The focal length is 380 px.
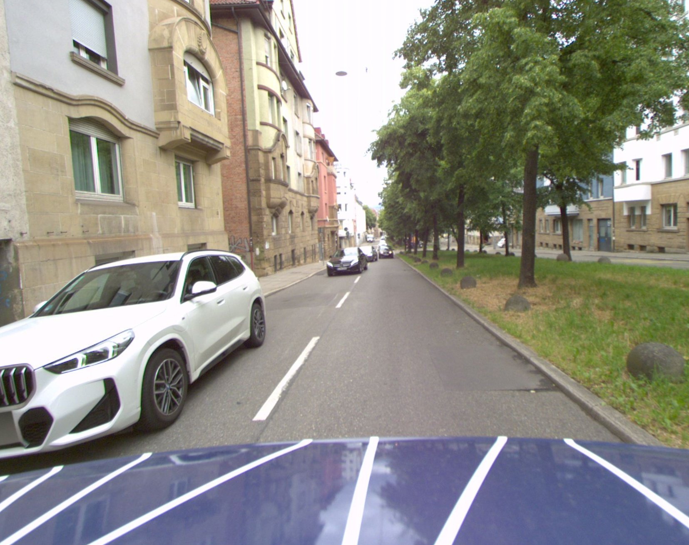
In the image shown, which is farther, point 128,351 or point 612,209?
point 612,209

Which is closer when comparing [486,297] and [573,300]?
[573,300]

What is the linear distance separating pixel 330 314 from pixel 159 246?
579 cm

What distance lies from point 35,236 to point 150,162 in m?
4.32

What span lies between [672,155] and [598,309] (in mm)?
24154

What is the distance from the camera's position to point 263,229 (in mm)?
21029

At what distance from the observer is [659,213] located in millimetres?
23297

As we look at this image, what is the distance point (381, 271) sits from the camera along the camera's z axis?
2183 centimetres

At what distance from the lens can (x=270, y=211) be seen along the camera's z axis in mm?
22196

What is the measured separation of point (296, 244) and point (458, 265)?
42.5 ft

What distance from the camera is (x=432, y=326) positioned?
754cm

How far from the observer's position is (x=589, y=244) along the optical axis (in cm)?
3228

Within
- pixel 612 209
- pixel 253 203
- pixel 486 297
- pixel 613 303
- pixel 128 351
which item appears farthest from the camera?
pixel 612 209

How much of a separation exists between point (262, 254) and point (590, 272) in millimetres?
15669

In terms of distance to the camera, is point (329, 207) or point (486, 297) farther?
point (329, 207)

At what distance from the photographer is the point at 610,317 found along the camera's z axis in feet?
20.5

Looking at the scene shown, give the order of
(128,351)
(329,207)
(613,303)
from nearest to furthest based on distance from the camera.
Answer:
(128,351) → (613,303) → (329,207)

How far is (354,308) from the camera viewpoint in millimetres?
9844

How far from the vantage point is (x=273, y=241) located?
22677mm

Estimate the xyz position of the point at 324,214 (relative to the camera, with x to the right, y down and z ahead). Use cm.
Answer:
(-202, -668, 4317)

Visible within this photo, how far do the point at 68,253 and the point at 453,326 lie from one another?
8.06 m

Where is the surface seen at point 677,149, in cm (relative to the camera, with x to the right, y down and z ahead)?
(2062, -754, 2127)

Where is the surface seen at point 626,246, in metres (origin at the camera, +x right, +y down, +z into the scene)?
(21.51, -1.92, 27.00)
